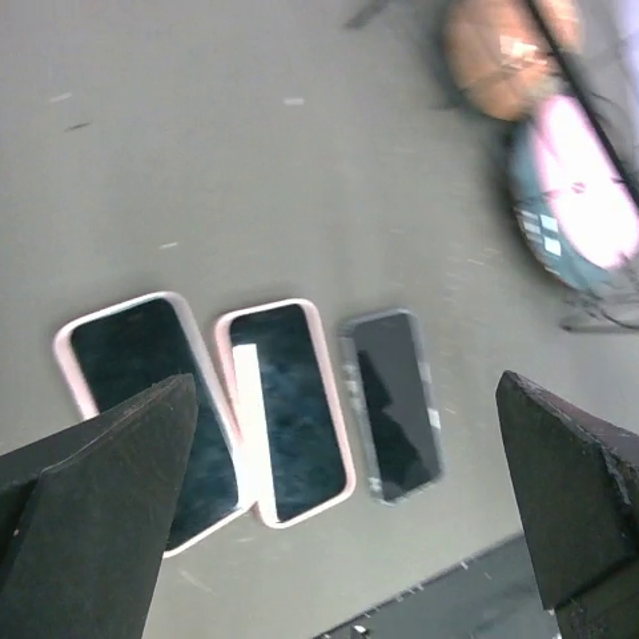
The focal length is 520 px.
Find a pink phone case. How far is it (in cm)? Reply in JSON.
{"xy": [252, 429], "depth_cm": 35.0}
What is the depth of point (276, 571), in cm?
35.8
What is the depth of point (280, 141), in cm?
39.6
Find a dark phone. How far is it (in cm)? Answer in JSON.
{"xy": [394, 412], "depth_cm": 42.4}
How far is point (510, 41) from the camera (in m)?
0.451
